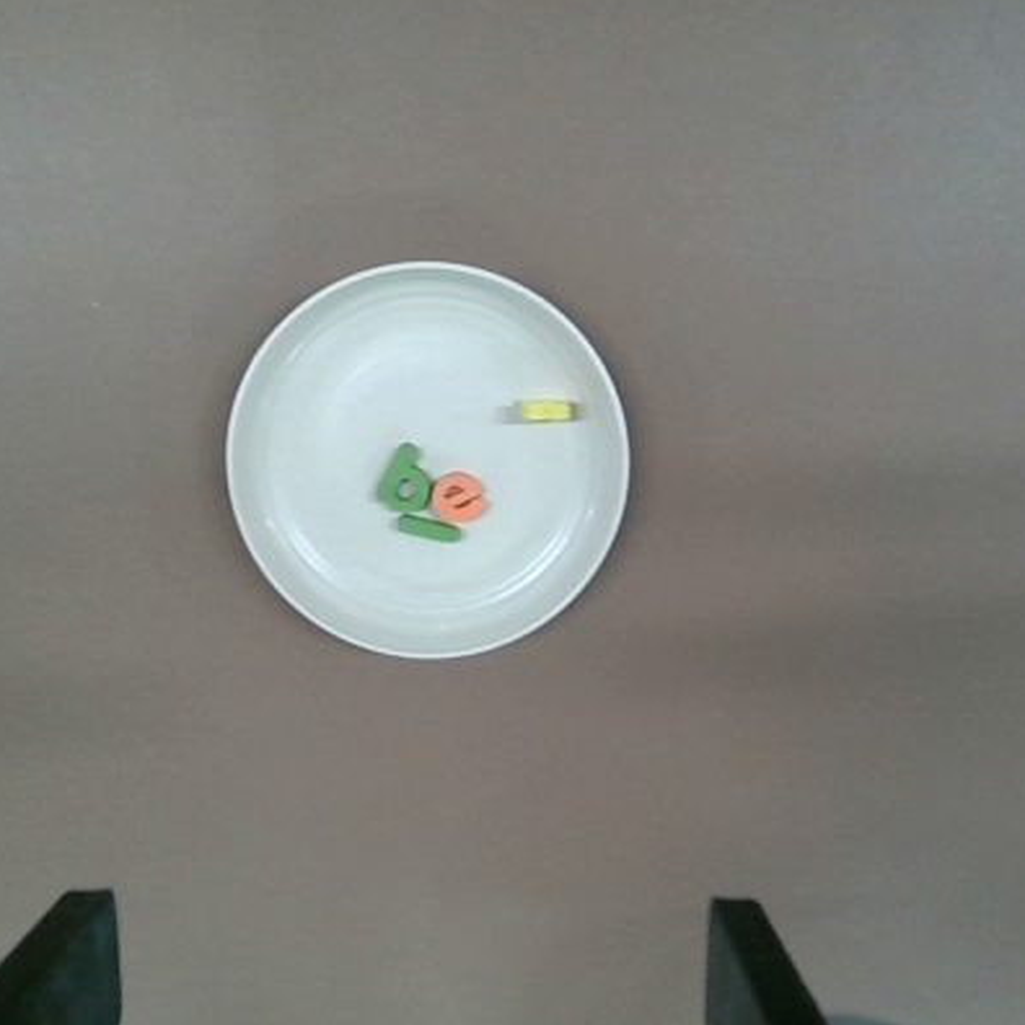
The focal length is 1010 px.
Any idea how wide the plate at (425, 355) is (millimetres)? 198 millimeters
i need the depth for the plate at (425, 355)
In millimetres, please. 497 millimeters
